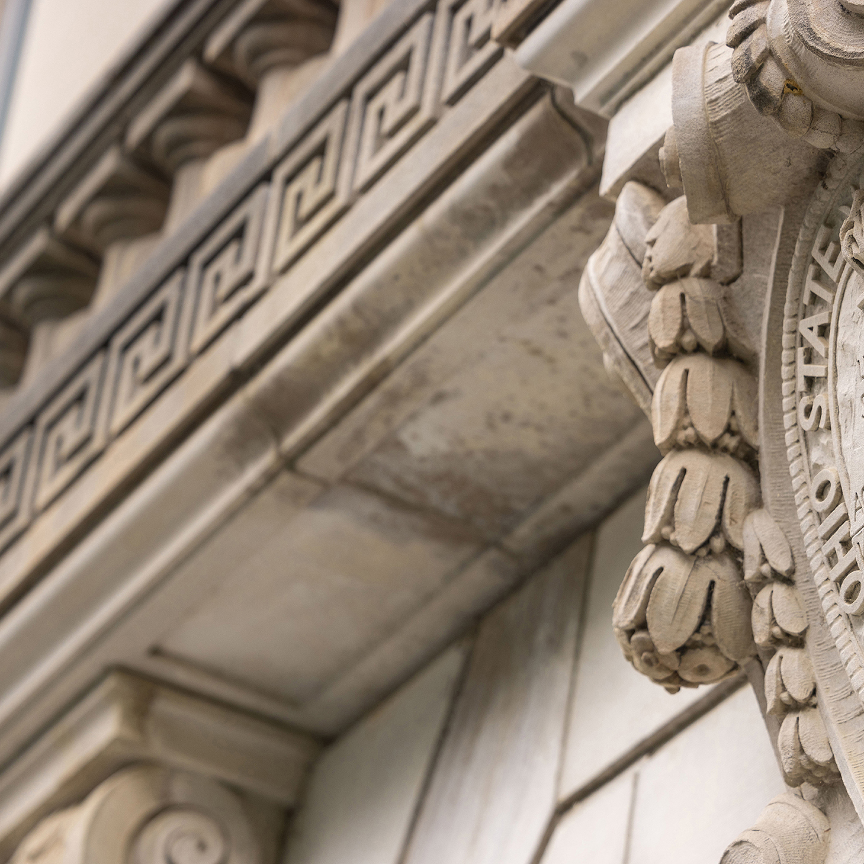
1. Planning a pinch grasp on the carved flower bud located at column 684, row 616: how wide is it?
The breadth of the carved flower bud located at column 684, row 616 is about 0.20 m.
